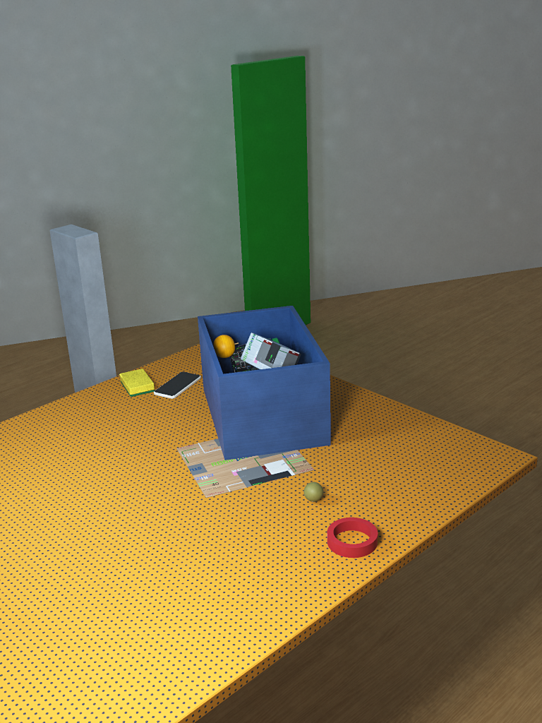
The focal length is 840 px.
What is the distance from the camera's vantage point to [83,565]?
1665mm

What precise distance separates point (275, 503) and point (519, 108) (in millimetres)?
3795

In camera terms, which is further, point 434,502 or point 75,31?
point 75,31

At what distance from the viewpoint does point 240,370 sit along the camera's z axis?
7.196 feet

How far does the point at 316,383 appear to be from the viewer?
6.437 feet

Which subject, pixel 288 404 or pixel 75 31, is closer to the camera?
pixel 288 404

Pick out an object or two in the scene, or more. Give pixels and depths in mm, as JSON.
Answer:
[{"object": "ball", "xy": [313, 491], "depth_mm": 1805}, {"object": "box", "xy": [268, 353], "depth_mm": 2049}]

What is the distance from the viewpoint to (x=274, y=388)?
1945 millimetres

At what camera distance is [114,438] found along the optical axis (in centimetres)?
211.2

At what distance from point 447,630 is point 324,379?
1.00 metres

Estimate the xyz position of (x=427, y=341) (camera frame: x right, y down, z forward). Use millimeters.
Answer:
(812, -104, 4377)

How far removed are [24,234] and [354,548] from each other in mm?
3226

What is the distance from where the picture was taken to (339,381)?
2.35m

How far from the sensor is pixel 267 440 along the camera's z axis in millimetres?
1998

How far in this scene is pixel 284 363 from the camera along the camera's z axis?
6.706 ft

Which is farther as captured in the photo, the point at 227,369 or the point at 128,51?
the point at 128,51

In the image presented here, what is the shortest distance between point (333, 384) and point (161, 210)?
245.4 centimetres

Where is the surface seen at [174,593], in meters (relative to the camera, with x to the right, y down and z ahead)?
(-0.180, 0.434, 1.579)
